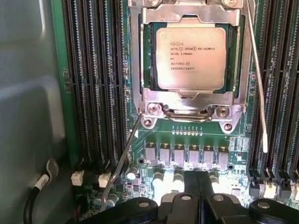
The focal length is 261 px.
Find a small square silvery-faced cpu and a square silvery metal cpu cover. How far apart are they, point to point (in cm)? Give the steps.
Small square silvery-faced cpu: at (191, 58), depth: about 15.9 cm
Square silvery metal cpu cover: at (191, 6), depth: about 15.2 cm
Gap across the image: about 2.9 cm
Depth gap = 15.9 - 15.2 = 0.7 cm
Straight-line distance = sqrt(gap across the image^2 + depth gap^2) = sqrt(2.9^2 + 0.7^2) = 3.0 cm
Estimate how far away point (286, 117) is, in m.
0.170
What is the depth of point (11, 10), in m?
0.136
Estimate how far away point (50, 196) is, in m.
0.182
